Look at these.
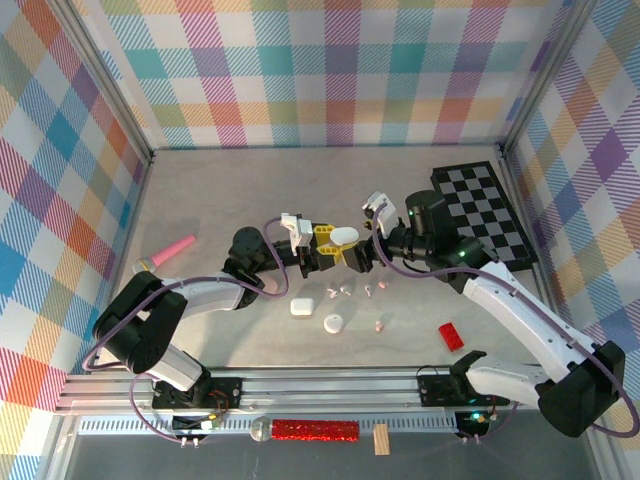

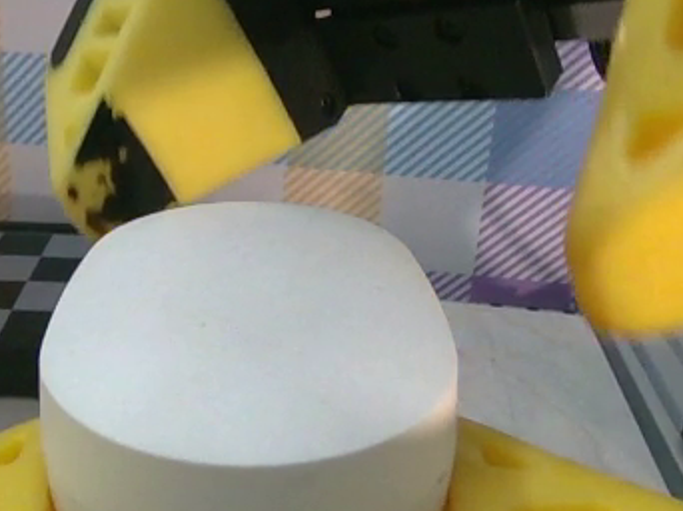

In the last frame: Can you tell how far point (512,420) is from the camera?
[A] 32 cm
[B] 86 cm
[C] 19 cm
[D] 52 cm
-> D
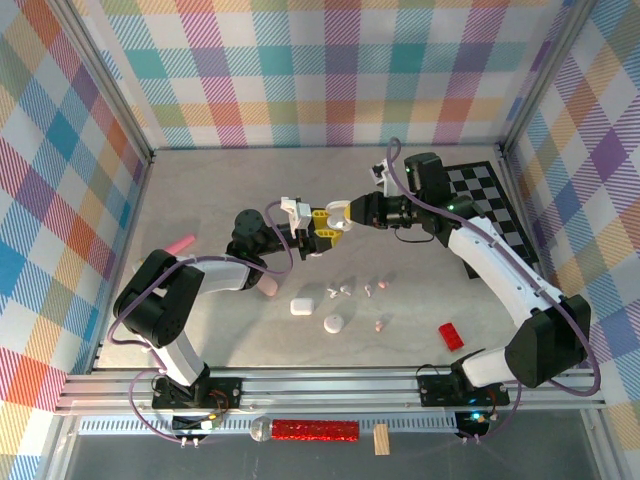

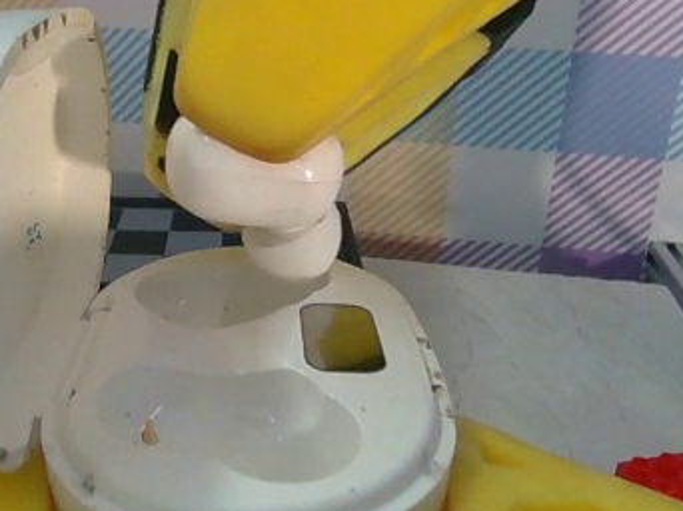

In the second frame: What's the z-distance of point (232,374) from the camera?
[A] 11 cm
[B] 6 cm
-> B
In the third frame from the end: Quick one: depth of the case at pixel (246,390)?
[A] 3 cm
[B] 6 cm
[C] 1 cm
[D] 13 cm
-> B
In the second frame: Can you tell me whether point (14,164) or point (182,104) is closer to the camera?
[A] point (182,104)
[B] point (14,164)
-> A
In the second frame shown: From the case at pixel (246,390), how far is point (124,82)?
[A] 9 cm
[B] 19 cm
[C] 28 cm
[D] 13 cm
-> A
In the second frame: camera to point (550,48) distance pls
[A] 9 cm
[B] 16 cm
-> B
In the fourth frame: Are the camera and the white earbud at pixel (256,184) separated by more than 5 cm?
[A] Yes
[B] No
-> A
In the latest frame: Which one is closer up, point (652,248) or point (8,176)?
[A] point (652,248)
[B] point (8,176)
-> B
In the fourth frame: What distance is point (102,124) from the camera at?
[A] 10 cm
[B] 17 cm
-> A
